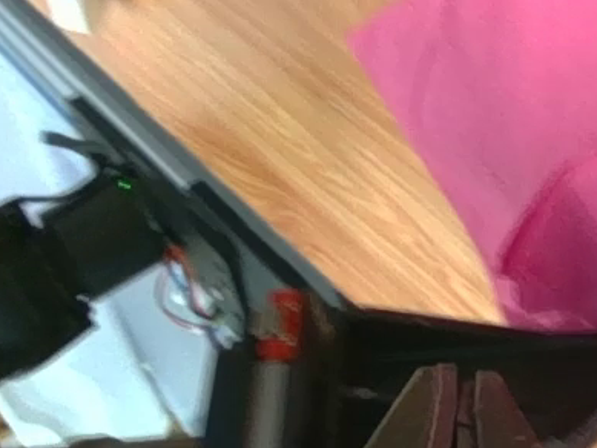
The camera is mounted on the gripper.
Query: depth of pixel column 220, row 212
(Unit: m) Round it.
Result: Roughly 0.55 meters.
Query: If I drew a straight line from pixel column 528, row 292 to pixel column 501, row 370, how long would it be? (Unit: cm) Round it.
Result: Roughly 3 centimeters.
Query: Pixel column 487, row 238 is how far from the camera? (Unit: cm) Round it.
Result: Roughly 29 centimeters.
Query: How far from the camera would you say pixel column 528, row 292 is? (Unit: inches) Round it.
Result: Roughly 10 inches.
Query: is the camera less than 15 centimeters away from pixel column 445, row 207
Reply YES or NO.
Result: NO.
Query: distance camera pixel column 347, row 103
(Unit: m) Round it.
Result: Roughly 0.33 meters.
